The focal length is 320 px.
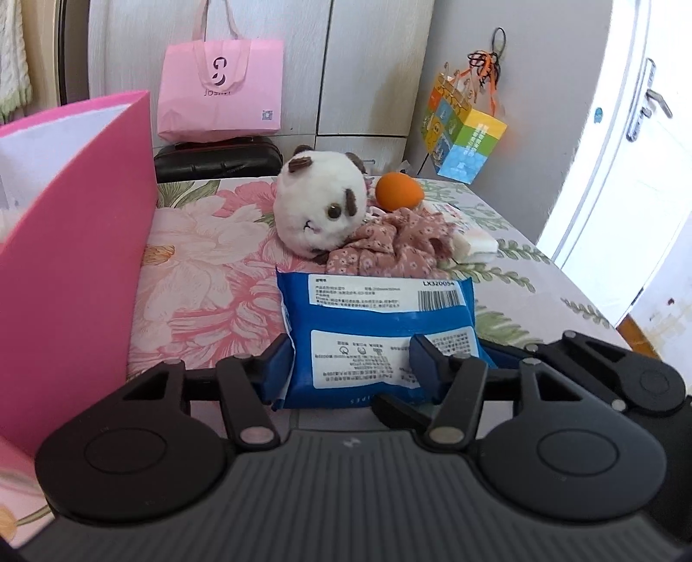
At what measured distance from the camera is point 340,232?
0.719 ft

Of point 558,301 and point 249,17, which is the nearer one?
point 558,301

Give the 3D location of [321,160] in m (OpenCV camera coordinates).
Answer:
(-0.019, -0.073, 0.212)

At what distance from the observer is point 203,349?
0.164 metres

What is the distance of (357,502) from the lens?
1.59 inches

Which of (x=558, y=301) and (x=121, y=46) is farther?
(x=121, y=46)

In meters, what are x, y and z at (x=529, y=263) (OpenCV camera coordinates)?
(0.181, -0.003, 0.289)

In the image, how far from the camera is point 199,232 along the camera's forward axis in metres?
0.246

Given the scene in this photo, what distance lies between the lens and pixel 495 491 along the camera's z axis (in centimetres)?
4.1

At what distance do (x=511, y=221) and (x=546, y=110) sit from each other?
0.914ft

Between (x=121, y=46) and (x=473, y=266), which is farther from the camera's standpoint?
(x=121, y=46)

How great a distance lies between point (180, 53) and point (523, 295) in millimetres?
869

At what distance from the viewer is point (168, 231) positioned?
0.790 ft

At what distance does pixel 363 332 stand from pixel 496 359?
0.249 ft

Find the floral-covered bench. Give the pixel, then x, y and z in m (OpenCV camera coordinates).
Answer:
(208, 277), at (-0.098, 0.007, 0.209)

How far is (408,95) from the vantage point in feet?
3.222

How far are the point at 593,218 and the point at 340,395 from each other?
2.566 ft

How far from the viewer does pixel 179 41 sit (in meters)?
0.612
